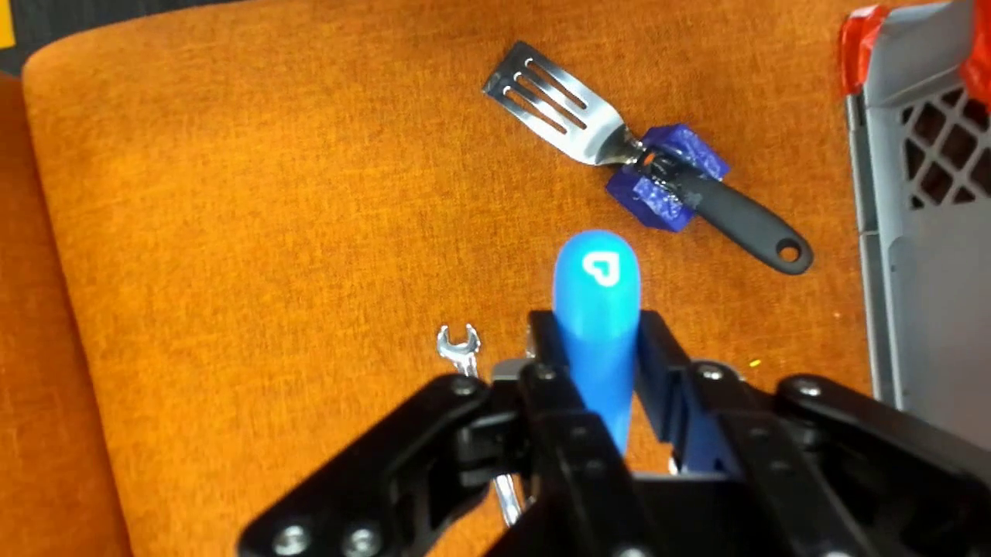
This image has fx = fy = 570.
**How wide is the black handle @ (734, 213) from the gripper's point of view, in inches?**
1.0

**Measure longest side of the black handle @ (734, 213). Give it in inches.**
3.5

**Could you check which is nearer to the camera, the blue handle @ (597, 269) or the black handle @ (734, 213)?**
blue handle

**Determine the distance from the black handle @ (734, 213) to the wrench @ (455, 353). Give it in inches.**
7.7

